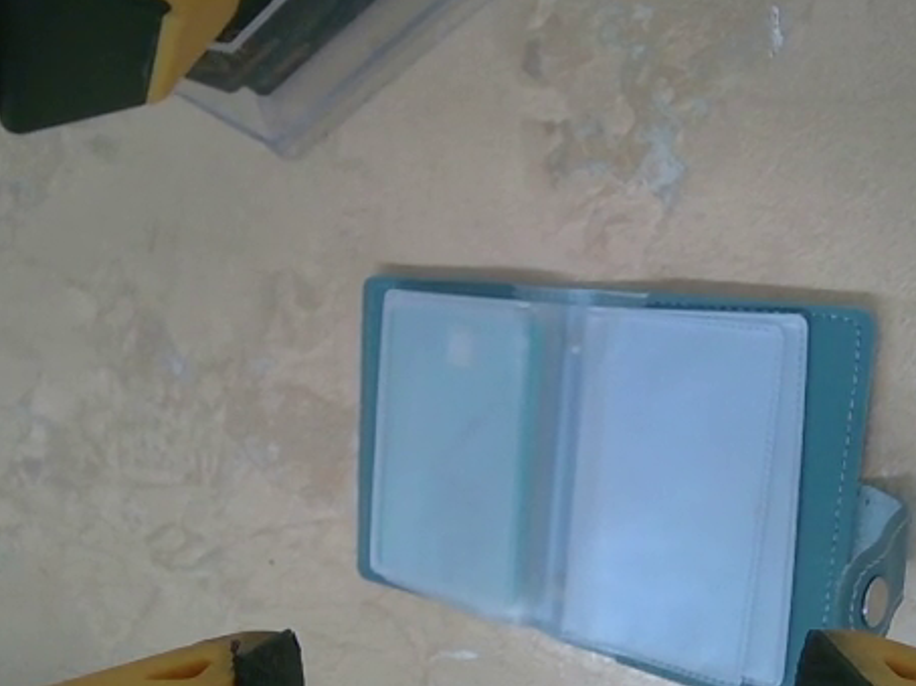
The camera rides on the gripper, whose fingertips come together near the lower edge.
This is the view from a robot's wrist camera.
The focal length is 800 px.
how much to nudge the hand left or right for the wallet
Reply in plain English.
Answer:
Looks like 1.7 cm to the right.
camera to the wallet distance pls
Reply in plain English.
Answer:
22.0 cm, roughly.
